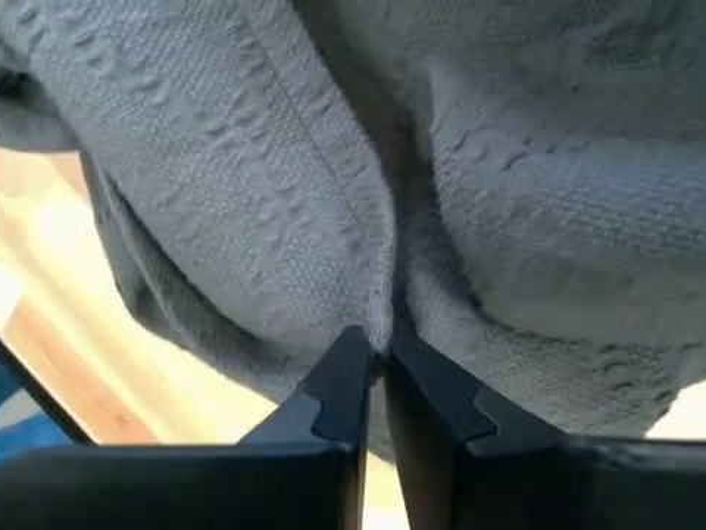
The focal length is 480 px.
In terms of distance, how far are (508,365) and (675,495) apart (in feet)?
0.300

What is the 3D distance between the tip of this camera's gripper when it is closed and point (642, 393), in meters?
0.067

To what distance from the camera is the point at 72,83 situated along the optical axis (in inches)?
5.07

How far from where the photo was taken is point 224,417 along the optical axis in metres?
0.243

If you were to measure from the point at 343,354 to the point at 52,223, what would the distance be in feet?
0.734

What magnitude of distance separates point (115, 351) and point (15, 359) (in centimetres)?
9.6

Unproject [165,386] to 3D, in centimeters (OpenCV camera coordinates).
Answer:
(-10.1, 6.5, 25.2)

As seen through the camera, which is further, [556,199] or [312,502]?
[556,199]

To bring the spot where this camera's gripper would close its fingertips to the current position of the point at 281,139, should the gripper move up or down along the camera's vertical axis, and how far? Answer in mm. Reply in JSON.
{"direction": "up", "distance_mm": 52}

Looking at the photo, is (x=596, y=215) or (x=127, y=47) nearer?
(x=596, y=215)

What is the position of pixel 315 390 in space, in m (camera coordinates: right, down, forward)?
(-0.006, 0.019, 0.071)

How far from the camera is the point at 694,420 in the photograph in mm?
161

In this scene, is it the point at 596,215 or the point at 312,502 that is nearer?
the point at 312,502

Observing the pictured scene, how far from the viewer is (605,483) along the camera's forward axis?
35 mm

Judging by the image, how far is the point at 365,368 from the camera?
0.081 m

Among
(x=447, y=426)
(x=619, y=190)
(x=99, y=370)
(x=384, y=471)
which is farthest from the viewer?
(x=99, y=370)

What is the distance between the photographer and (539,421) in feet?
0.211

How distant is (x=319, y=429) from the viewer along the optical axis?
0.198 ft

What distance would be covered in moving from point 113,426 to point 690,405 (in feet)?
0.945

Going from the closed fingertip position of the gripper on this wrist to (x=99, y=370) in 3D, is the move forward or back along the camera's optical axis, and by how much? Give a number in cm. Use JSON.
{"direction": "forward", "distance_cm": 15.9}

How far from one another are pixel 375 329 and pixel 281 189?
49 millimetres

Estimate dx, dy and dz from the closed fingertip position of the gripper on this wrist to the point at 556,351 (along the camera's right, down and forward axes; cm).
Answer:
(4.6, 0.3, 1.4)

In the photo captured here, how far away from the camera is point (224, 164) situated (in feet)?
0.421

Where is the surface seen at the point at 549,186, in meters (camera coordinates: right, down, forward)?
(0.042, -0.017, 0.104)

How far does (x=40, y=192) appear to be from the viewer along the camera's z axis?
9.37 inches

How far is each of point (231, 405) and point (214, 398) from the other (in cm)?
1.1

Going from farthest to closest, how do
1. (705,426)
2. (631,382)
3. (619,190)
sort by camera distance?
(705,426), (631,382), (619,190)
